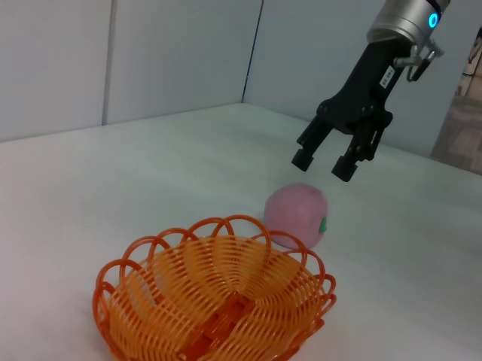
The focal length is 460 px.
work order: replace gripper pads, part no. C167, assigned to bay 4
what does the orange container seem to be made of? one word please plastic
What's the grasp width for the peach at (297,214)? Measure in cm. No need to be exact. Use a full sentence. Width-wise, the peach at (297,214) comes in at 6cm.
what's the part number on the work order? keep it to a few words part no. C167
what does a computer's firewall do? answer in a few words filters network traffic
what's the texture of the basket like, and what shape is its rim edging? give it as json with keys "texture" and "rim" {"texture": "woven", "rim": "looped"}
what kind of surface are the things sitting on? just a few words a plain white tabletop
